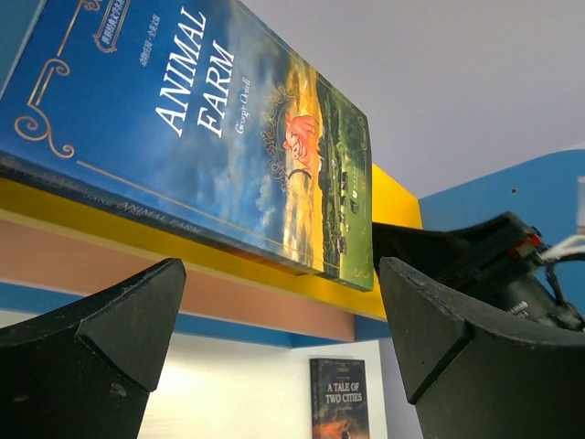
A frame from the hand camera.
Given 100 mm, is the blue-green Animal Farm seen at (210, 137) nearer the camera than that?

No.

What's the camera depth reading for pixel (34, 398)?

About 66 mm.

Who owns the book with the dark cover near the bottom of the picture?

I can't tell who owns it from the photo.

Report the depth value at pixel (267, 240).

About 192 mm.

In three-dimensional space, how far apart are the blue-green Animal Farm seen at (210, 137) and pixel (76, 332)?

About 120 mm.

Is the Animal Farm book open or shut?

Shut

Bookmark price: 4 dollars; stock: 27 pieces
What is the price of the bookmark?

4 dollars

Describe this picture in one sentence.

A gripper with two dark fingers is near a blue and green copy of Animal Farm on a yellow surface, with another book lower down on a white surface.

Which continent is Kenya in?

Africa

